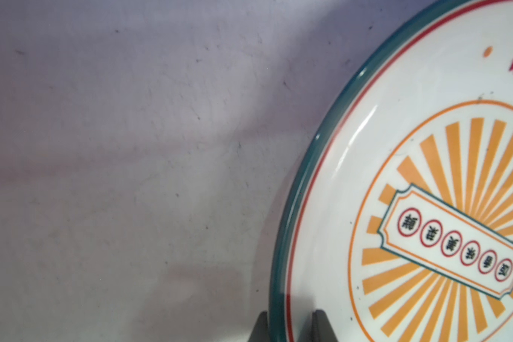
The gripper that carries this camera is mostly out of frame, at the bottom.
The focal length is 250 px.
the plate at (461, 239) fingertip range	8.9 cm
